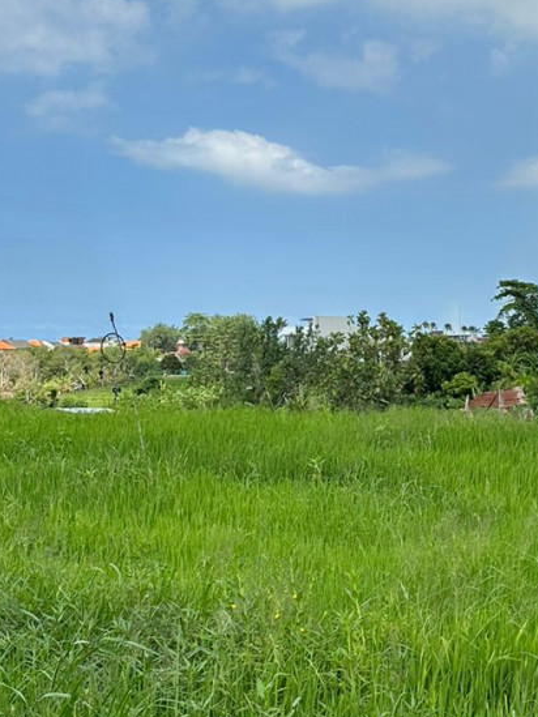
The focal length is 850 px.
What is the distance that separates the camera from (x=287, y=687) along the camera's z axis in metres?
2.50

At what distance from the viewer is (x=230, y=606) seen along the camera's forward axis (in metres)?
3.13

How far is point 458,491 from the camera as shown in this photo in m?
5.61

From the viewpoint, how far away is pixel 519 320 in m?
58.0

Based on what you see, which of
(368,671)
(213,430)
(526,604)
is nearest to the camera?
(368,671)

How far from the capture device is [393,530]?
436cm

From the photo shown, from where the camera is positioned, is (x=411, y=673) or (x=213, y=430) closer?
(x=411, y=673)

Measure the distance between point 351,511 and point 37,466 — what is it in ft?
8.97

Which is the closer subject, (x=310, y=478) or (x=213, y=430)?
(x=310, y=478)

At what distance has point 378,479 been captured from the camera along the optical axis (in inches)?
240

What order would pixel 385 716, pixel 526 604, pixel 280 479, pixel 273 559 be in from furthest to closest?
pixel 280 479, pixel 273 559, pixel 526 604, pixel 385 716

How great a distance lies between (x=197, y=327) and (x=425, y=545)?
4917cm

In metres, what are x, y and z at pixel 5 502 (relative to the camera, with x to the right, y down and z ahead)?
(-1.51, 0.87, 5.23)

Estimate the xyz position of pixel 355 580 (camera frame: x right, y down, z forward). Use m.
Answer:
(0.35, 0.90, 3.34)

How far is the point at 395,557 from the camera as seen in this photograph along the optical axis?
12.3ft

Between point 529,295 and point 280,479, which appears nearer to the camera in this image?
point 280,479

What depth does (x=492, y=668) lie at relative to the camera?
254 cm

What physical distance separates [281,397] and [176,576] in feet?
106

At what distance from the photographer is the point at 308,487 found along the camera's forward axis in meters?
5.69

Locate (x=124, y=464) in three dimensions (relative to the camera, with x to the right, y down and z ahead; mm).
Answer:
(-1032, 806, 6456)

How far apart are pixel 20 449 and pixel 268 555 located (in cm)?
434

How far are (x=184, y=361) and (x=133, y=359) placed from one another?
5.59 m

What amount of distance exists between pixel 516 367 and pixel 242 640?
31.8 metres
